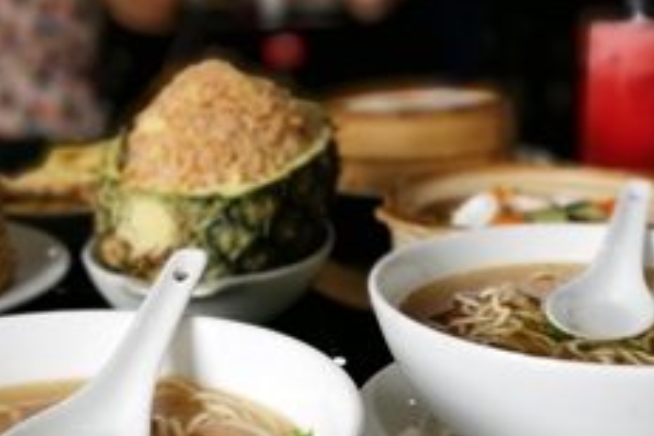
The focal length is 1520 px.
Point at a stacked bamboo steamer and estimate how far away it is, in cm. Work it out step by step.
Pixel: (414, 131)
Opposite edges: (338, 140), (513, 120)
Span in pixels = sqrt((513 - 338)^2 + (140 - 120)^2) = 176 px
True span ≈ 10.8 cm
Distance from the camera = focal length * true span / span in pixels = 1520 * 10.8 / 176 = 93.3 cm
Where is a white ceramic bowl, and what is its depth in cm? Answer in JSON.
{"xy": [604, 400], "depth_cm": 48.0}
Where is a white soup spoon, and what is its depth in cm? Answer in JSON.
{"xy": [94, 411], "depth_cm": 50.6}
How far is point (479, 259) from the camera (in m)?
0.639
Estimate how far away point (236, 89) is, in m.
0.702
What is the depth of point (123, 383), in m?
0.515
